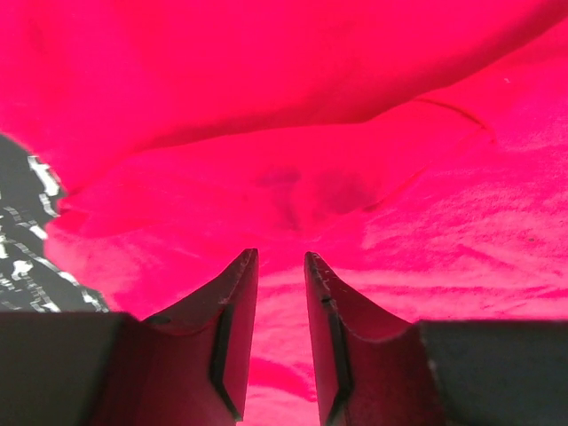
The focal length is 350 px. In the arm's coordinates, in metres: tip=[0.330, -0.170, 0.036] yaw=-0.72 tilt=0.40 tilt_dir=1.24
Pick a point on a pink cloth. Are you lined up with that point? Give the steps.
Pink cloth: at (385, 138)
Going straight down, the gripper lands at: (287, 238)
Error right in the picture ≈ 0.037 m
Error up in the picture ≈ 0.054 m
Picture right, in the arm's axes = (cos(yaw), sin(yaw)) = (cos(-0.72), sin(-0.72)) = (0.752, -0.659)
Picture up, in the arm's axes = (-sin(yaw), cos(yaw)) = (0.659, 0.752)
Move = error right · picture right + error up · picture up = 0.037 · (0.752, -0.659) + 0.054 · (0.659, 0.752) = (0.063, 0.016) m
Target = tip + move = (0.330, -0.170) + (0.063, 0.016) = (0.393, -0.154) m
Distance to move = √(0.063² + 0.016²) = 0.065 m
Lined up (within 0.02 m)? 0.065 ≥ 0.02, so no
